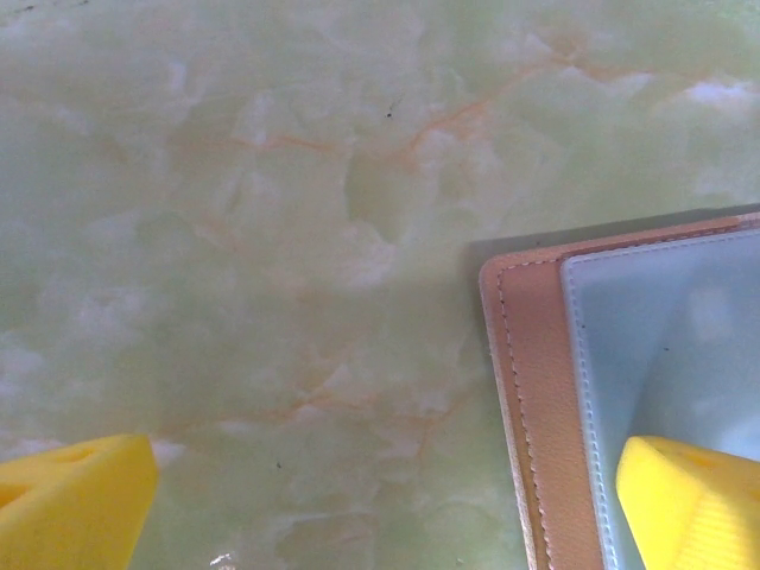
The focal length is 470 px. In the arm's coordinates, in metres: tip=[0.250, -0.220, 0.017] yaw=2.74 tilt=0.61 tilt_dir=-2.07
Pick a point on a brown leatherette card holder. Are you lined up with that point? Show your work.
Brown leatherette card holder: pixel (520, 285)
Where the gripper would land if lowered vertically: (383, 425)
Error right in the image ~ 0.029 m
Error up in the image ~ 0.031 m
Image right, in the arm's axes = (cos(yaw), sin(yaw)) = (cos(2.74), sin(2.74)) = (-0.920, 0.391)
Image up, in the arm's axes = (-sin(yaw), cos(yaw)) = (-0.391, -0.920)
Move = error right * image right + error up * image up = 0.029 * (-0.920, 0.391) + 0.031 * (-0.391, -0.920) = (-0.039, -0.017) m
Goal = tip + move = (0.250, -0.220) + (-0.039, -0.017) = (0.211, -0.237) m
Length of the move = sqrt((-0.039)**2 + (-0.017)**2) = 0.043 m
Lined up (within 0.02 m)? 0.043 >= 0.02, so no
